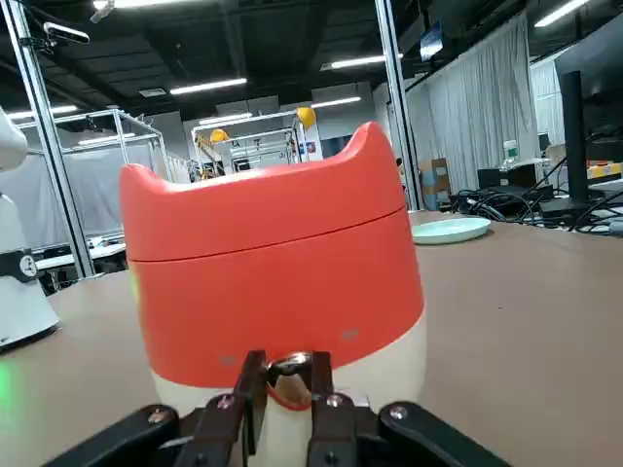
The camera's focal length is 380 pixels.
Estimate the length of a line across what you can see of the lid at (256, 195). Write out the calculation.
True size: about 14.1 cm
Opposite edges: (124, 218), (396, 171)
Size in pixels = sqrt((396 - 124)^2 + (218 - 171)^2) = 276 px
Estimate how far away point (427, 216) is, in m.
1.182
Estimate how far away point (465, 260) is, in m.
0.634
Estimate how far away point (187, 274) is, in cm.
16.9
